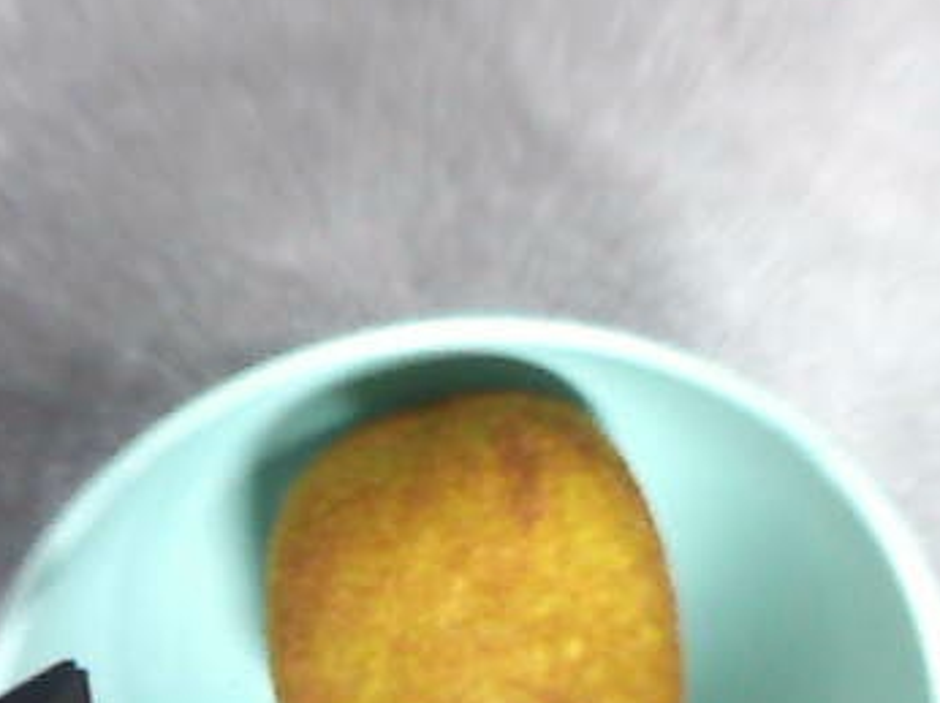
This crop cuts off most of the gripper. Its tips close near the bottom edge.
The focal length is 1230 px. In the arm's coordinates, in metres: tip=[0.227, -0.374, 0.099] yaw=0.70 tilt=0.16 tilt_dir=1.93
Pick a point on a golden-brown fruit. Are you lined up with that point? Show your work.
Golden-brown fruit: at (474, 644)
Spot straight below the gripper: (520, 573)
Gap right in the image ≈ -0.006 m
Gap up in the image ≈ -0.008 m
Image right, in the arm's axes = (cos(yaw), sin(yaw)) = (cos(0.70), sin(0.70)) = (0.765, 0.644)
Image up, in the arm's axes = (-sin(yaw), cos(yaw)) = (-0.644, 0.765)
Move = gap right · image right + gap up · image up = -0.006 · (0.765, 0.644) + (-0.008) · (-0.644, 0.765) = (0.001, -0.010) m
Target = tip + move = (0.227, -0.374) + (0.001, -0.010) = (0.228, -0.384) m
Length of the move = √(0.001² + (-0.010)²) = 0.010 m
Lined up (within 0.02 m)? 0.010 < 0.02, so yes
